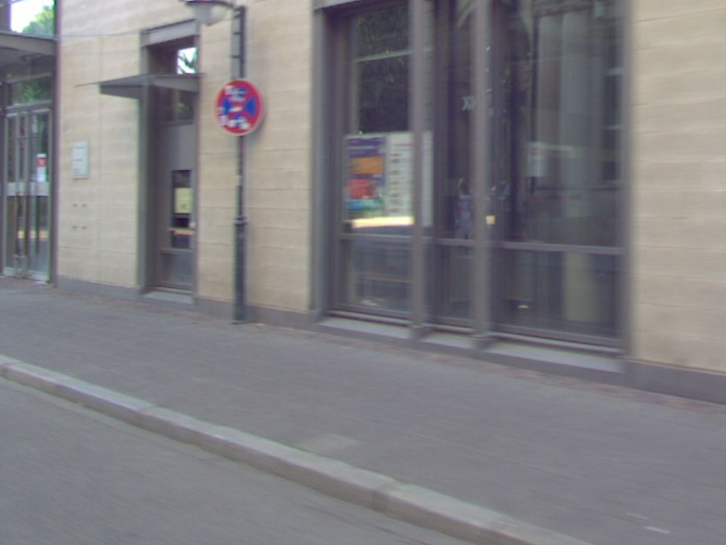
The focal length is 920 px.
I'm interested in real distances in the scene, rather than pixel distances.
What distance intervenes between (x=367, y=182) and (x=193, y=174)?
280 cm

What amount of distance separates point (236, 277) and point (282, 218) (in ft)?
3.63

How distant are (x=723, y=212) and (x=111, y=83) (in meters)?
9.04

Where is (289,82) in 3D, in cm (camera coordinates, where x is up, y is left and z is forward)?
(191, 76, 956)

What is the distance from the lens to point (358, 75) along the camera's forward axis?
9484 mm

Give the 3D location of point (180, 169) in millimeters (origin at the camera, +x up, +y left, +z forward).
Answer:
(1249, 2235, 11696)

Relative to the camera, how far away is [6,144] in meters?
15.9

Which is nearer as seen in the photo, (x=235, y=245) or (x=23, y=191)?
(x=235, y=245)

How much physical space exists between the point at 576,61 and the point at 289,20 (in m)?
2.99

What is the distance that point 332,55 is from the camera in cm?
923

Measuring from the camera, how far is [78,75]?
13266mm

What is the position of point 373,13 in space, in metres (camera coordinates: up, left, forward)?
(2.50, -0.09, 9.00)

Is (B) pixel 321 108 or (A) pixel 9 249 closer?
(B) pixel 321 108

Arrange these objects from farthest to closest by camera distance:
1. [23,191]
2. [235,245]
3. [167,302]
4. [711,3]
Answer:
[23,191]
[167,302]
[235,245]
[711,3]

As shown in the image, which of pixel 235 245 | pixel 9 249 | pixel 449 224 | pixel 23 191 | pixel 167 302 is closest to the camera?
pixel 449 224

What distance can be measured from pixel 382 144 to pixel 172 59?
4.41 metres

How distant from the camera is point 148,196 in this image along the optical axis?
12075 mm

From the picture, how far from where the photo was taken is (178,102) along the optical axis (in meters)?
12.2

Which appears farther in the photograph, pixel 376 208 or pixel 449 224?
pixel 376 208

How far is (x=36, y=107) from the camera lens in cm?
1503

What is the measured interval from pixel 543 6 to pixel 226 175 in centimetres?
402

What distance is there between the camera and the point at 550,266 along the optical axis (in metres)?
8.06

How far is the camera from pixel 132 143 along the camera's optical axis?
12186mm
